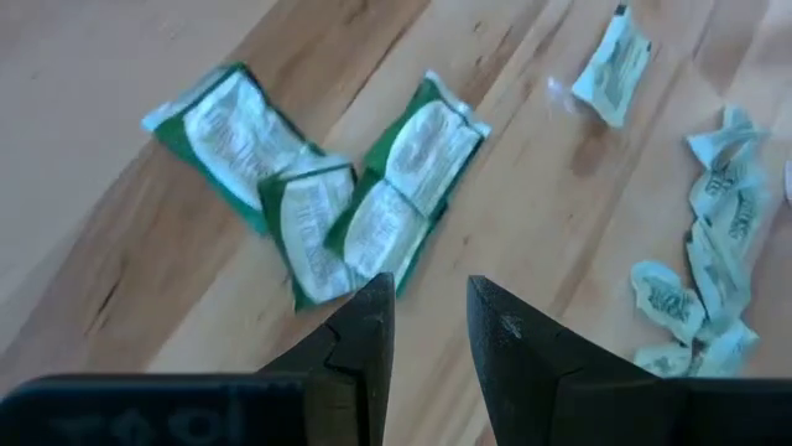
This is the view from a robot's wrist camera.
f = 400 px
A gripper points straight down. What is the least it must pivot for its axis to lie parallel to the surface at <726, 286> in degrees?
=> 88
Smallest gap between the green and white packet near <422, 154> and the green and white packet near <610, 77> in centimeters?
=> 5.7
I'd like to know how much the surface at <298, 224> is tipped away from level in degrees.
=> 3
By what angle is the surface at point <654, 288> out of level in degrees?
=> 15
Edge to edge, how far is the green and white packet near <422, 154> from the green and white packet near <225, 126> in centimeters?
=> 2.3
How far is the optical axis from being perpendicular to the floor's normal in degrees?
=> 68
